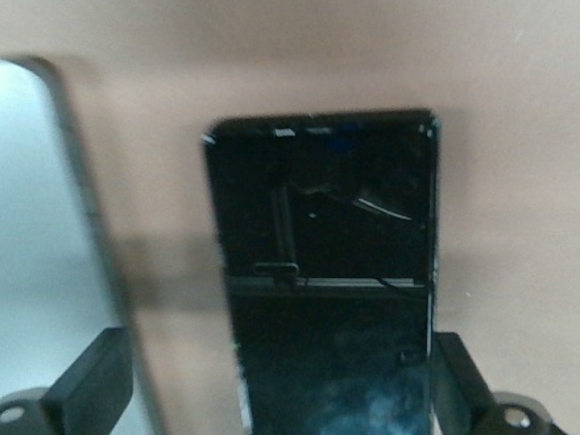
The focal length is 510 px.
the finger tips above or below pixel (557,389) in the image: Above.
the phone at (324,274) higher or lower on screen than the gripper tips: Higher.
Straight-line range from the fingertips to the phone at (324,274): 3 cm.
